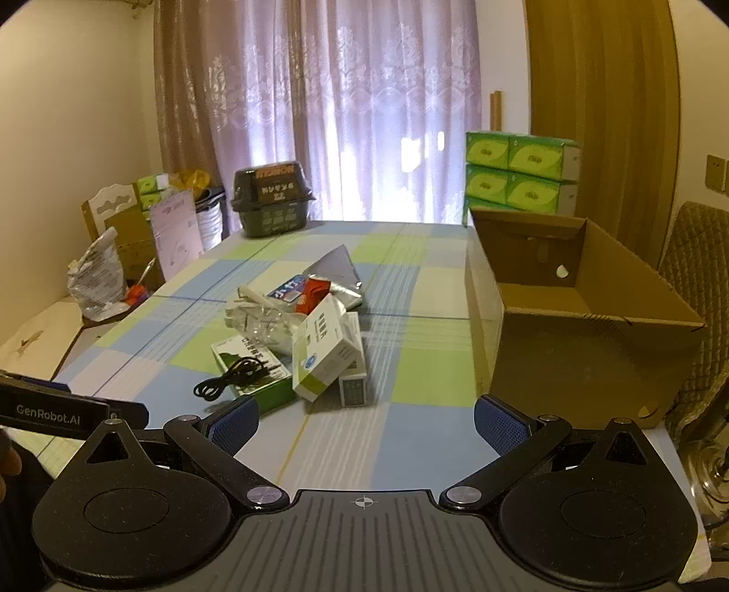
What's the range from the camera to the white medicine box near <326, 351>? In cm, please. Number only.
31.1
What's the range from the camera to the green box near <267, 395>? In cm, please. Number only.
32.2
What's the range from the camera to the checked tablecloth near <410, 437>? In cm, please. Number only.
29.7
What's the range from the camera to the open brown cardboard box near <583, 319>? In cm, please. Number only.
21.4
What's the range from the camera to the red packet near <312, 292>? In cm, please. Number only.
45.4
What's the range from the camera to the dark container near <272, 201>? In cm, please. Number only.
76.4
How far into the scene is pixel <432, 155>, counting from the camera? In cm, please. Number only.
150.5
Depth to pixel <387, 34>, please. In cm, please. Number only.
122.3
